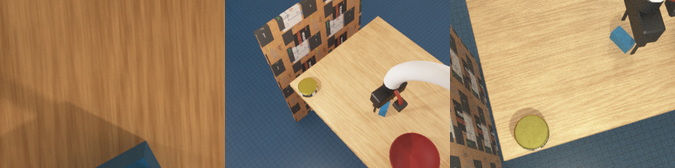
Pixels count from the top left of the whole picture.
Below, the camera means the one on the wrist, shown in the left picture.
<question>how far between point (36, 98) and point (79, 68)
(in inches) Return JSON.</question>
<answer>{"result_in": 1.2}</answer>
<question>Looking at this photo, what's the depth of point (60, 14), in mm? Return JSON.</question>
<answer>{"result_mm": 197}</answer>
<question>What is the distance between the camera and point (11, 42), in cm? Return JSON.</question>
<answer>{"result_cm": 20.2}</answer>
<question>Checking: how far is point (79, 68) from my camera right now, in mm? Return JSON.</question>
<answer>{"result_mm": 197}</answer>
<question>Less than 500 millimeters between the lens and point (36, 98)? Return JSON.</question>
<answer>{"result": true}</answer>
